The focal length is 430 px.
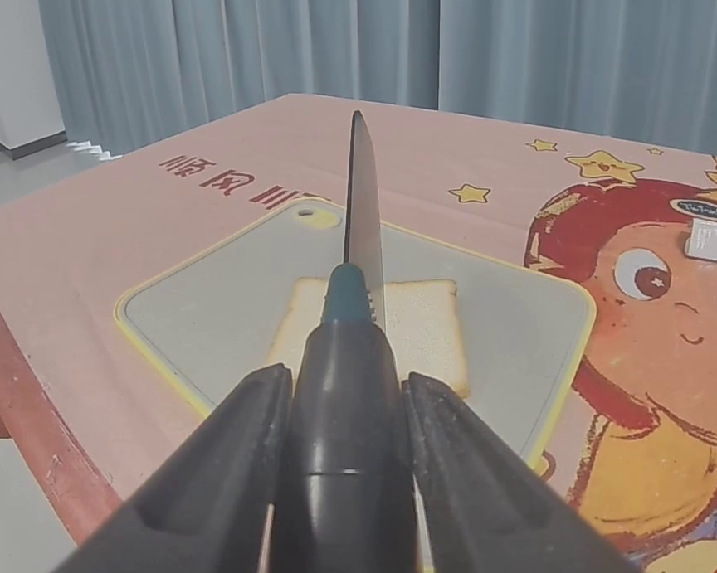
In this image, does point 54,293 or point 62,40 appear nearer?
point 54,293

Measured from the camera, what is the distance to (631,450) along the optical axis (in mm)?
183

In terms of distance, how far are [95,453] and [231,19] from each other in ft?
5.13

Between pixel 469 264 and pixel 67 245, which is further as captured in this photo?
pixel 67 245

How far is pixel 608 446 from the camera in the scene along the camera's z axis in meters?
0.19

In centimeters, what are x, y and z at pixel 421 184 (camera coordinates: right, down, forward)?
(6.1, -9.5, 40.0)

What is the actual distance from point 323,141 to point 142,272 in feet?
0.94

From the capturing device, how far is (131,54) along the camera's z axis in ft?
5.79

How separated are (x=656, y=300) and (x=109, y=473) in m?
0.32

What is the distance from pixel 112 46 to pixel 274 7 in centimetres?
124.8

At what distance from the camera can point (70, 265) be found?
0.31 m

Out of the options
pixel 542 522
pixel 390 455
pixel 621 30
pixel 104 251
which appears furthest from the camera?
pixel 621 30

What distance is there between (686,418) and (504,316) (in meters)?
0.11

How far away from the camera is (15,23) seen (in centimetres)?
212.8

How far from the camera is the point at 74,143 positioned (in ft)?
9.05

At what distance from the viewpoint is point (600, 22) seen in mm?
755

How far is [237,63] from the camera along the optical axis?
1421 mm

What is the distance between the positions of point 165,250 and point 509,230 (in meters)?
0.27

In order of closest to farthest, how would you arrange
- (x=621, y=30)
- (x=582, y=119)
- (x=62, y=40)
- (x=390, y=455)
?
1. (x=390, y=455)
2. (x=621, y=30)
3. (x=582, y=119)
4. (x=62, y=40)

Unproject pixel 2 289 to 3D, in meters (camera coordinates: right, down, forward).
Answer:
(-0.275, 0.020, 0.285)

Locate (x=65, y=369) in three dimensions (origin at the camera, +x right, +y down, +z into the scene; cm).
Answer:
(-17.0, 5.8, 23.2)

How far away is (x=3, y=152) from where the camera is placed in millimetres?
2691
